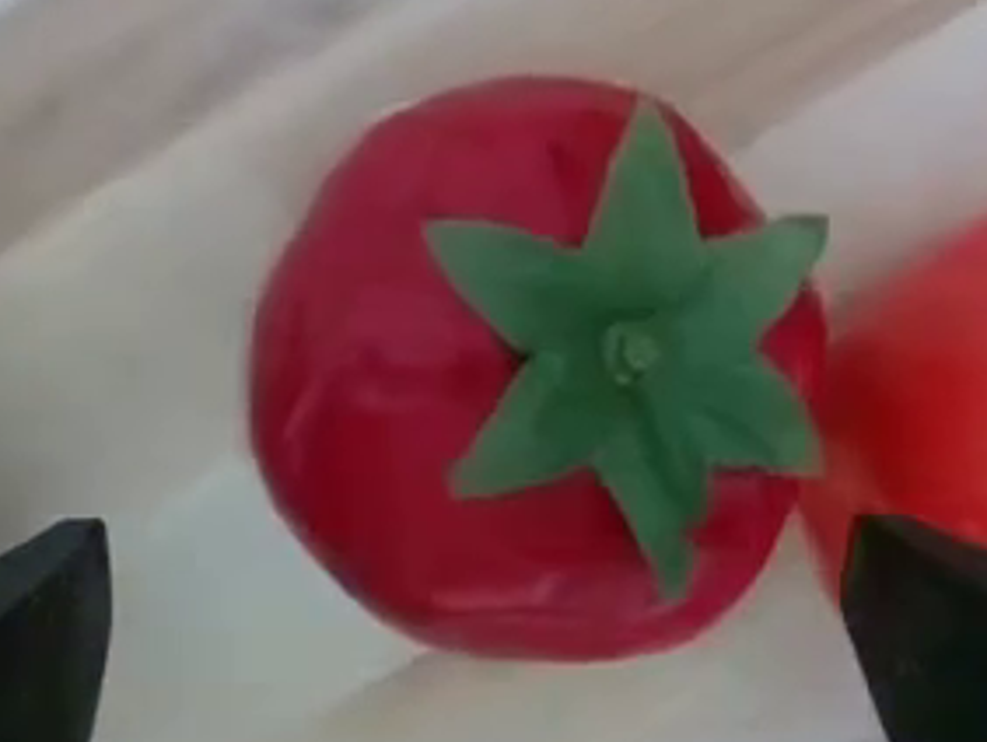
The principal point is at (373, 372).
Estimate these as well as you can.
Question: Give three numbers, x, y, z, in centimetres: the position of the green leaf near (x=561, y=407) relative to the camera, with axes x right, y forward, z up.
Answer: (1.9, 11.4, -0.4)

